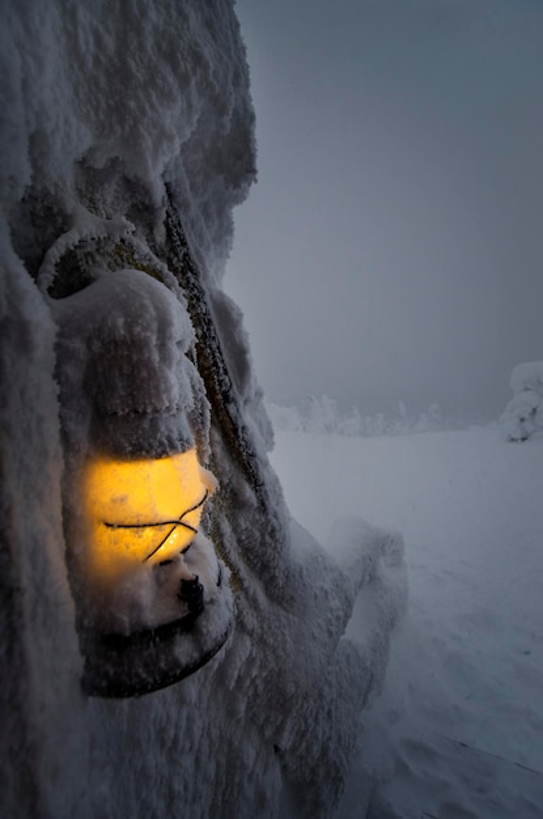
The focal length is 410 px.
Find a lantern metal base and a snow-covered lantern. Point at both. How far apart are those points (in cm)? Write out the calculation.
Lantern metal base: at (155, 650), depth ≈ 29.0 cm
Snow-covered lantern: at (138, 486), depth ≈ 30.2 cm
Offset across the image ≈ 11.5 cm
Depth offset = 30.2 − 29.0 = 1.2 cm
Distance = √(offset across the image² + depth offset²) = √(11.5² + 1.2²) = 11.6 cm
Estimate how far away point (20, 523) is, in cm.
27.4
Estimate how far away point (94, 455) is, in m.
0.305
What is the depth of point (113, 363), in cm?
30.4
